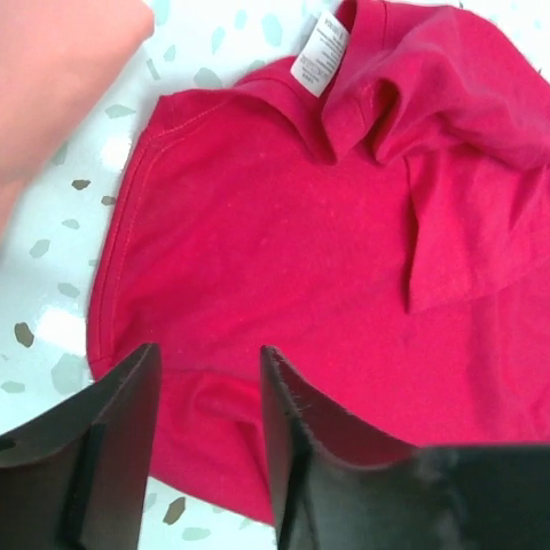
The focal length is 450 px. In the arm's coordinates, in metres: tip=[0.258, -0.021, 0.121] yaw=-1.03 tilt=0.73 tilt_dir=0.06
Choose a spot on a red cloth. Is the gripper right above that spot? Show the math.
Red cloth: at (387, 228)
Going straight down, the gripper lands at: (139, 284)
Gap right in the image ≈ 0.174 m
Gap up in the image ≈ 0.025 m
Image right, in the arm's axes = (cos(yaw), sin(yaw)) = (cos(-1.03), sin(-1.03)) = (0.515, -0.857)
Image up, in the arm's axes = (-sin(yaw), cos(yaw)) = (0.857, 0.515)
Move = gap right × image right + gap up × image up = 0.174 × (0.515, -0.857) + 0.025 × (0.857, 0.515) = (0.111, -0.136) m
Goal = tip + move = (0.258, -0.021) + (0.111, -0.136) = (0.369, -0.157) m
Distance to move = √(0.111² + (-0.136)²) = 0.176 m
Lined up (within 0.02 m)? 0.176 ≥ 0.02, so no
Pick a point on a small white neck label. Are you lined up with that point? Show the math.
Small white neck label: at (315, 65)
Going straight down, the gripper lands at: (139, 284)
Gap right in the image ≈ 0.106 m
Gap up in the image ≈ 0.123 m
Image right, in the arm's axes = (cos(yaw), sin(yaw)) = (cos(-1.03), sin(-1.03)) = (0.515, -0.857)
Image up, in the arm's axes = (-sin(yaw), cos(yaw)) = (0.857, 0.515)
Move = gap right × image right + gap up × image up = 0.106 × (0.515, -0.857) + 0.123 × (0.857, 0.515) = (0.160, -0.027) m
Goal = tip + move = (0.258, -0.021) + (0.160, -0.027) = (0.418, -0.048) m
Distance to move = √(0.160² + (-0.027)²) = 0.162 m
Lined up (within 0.02 m)? 0.162 ≥ 0.02, so no
